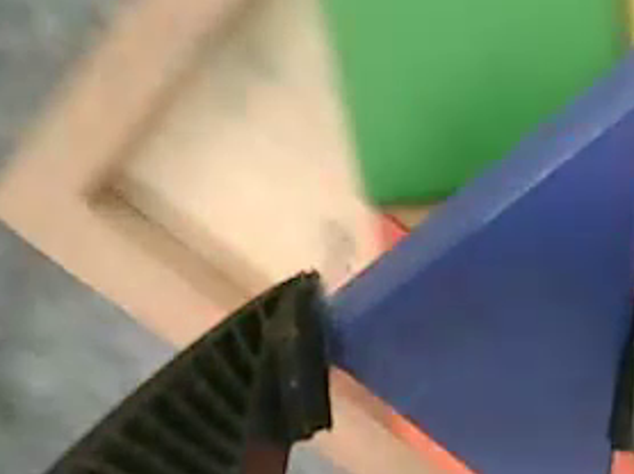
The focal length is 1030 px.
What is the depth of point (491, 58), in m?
0.130
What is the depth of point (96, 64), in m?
0.137
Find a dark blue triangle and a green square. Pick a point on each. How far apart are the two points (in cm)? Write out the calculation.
Dark blue triangle: pixel (521, 297), depth ≈ 11.2 cm
Green square: pixel (464, 35), depth ≈ 12.9 cm
Offset across the image ≈ 3.1 cm
Depth offset = 12.9 - 11.2 = 1.7 cm
Total distance = sqrt(offset across the image^2 + depth offset^2) = sqrt(3.1^2 + 1.7^2) = 3.5 cm
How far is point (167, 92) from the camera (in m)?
0.139
